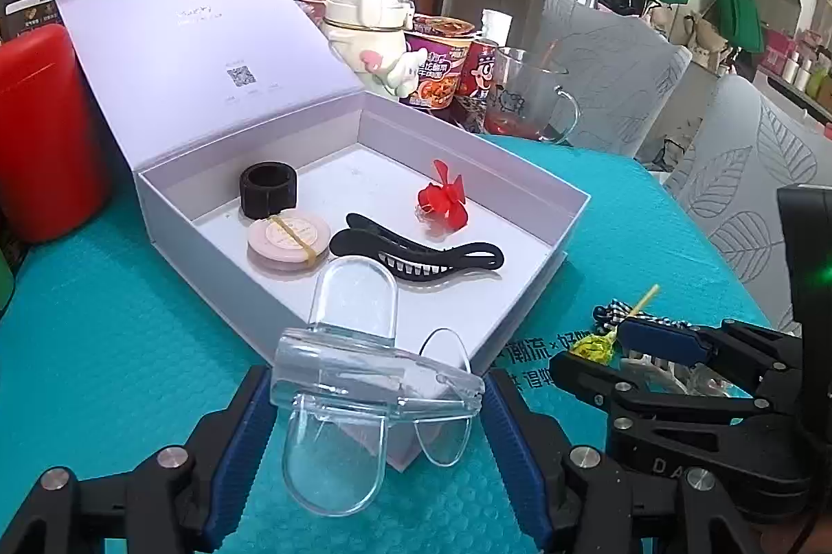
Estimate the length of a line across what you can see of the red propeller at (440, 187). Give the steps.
True size ≈ 5.4 cm
Endpoints: (438, 159), (444, 230)
Apparent size = √((444 − 438)² + (230 − 159)²) = 71 px
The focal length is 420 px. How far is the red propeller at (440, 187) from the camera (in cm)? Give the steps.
Distance = focal length × true size ÷ apparent size = 420 × 5.4 ÷ 71 = 31.9 cm
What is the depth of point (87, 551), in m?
0.051
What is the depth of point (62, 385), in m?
0.178
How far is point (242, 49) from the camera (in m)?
0.303
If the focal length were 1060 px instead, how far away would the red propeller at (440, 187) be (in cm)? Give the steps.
Distance = focal length × true size ÷ apparent size = 1060 × 5.4 ÷ 71 = 80.6 cm
